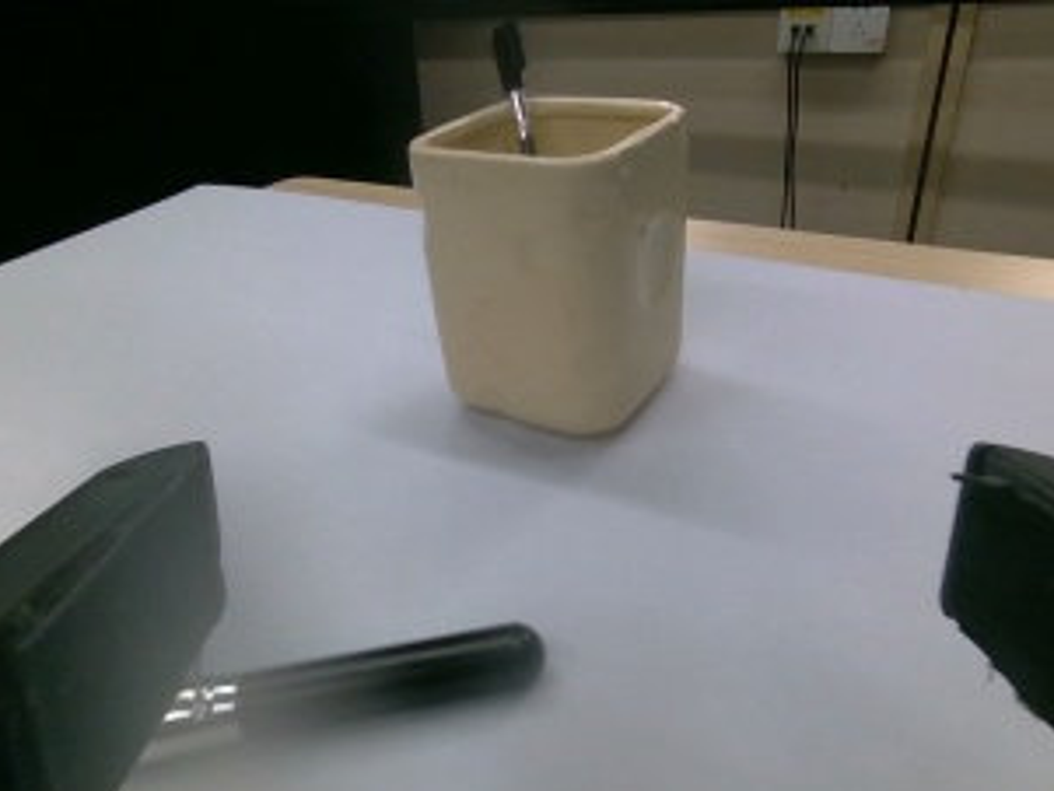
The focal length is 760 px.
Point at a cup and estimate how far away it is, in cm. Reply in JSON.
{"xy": [555, 229], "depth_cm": 24.2}
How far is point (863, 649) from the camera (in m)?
0.20
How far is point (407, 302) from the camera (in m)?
0.42
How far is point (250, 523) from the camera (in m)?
0.27
